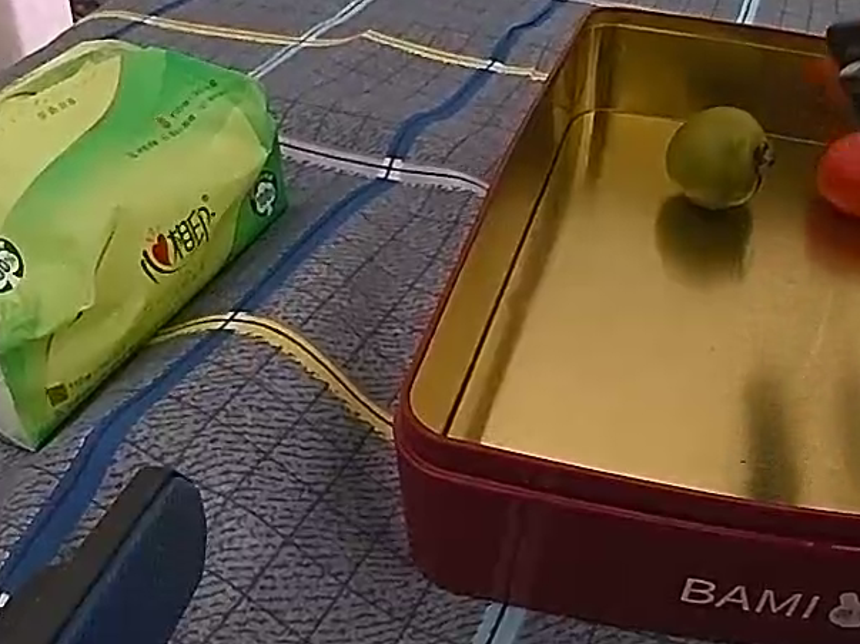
Putting the green tissue pack and the green fruit @ (713, 158) in a lunchbox without changing their sideways order in the image, on which side does the green fruit @ (713, 158) end up: left or right? Answer in JSON.
Answer: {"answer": "right"}
If objects are stored in an array ordered by image column, with index 0 at the left, which gets index 0: the green fruit @ (713, 158) or the green tissue pack? Answer in JSON.
Answer: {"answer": "the green tissue pack"}
